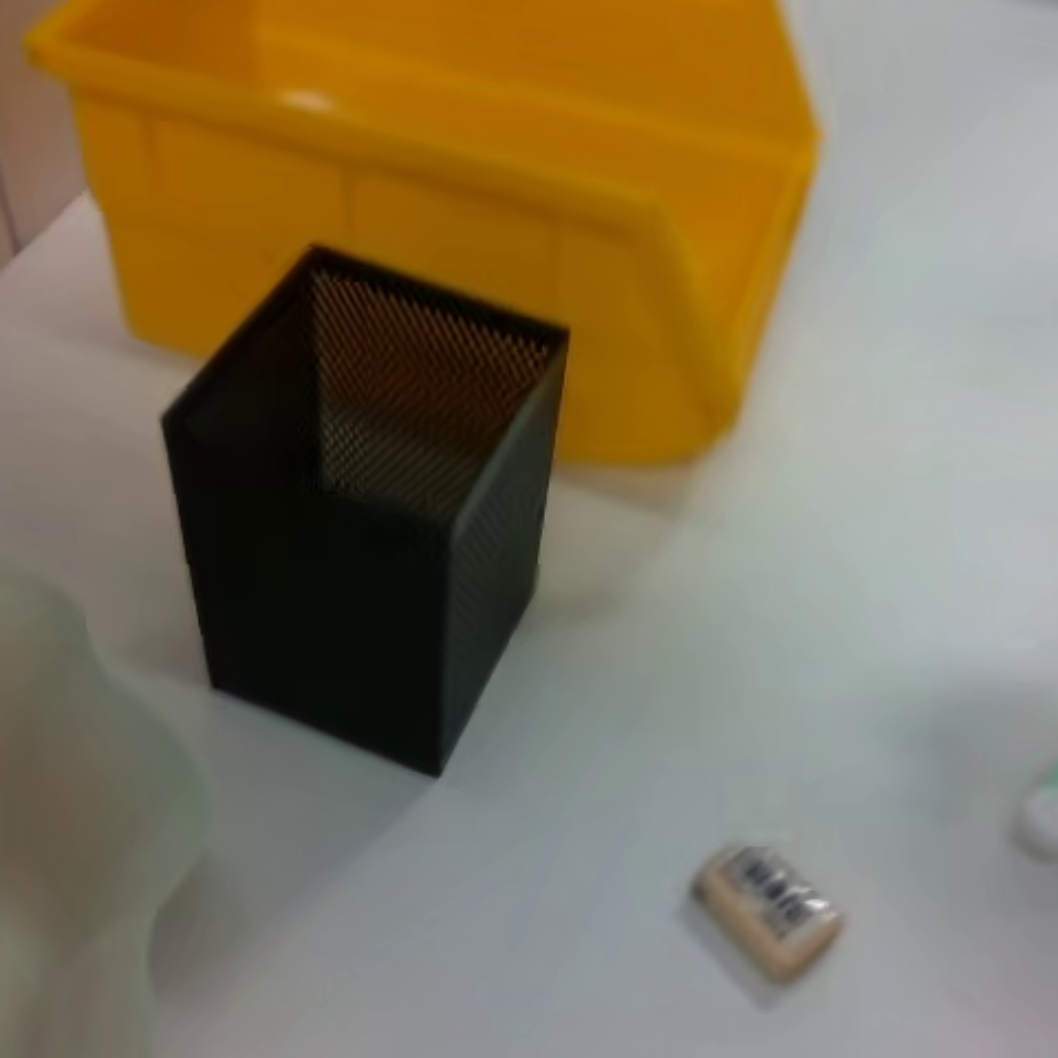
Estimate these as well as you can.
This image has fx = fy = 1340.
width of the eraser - 24 mm
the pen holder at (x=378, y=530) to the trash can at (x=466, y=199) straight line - 118 mm
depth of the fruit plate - 339 mm
